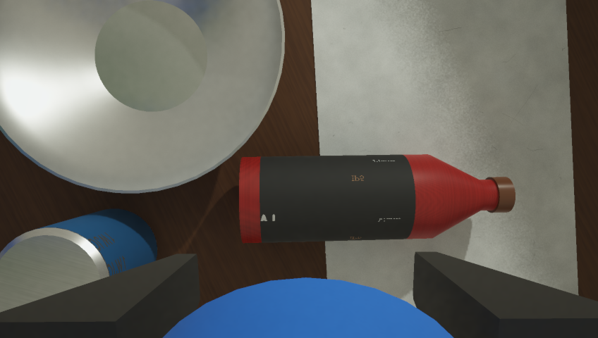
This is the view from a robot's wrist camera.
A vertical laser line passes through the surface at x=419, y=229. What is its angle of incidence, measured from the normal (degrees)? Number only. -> 42
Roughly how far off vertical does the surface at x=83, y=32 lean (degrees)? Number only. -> 59
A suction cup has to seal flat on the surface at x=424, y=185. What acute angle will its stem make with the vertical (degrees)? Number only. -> 19
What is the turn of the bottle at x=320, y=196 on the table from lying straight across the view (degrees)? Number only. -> 1
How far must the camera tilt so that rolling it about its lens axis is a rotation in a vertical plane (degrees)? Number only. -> 87
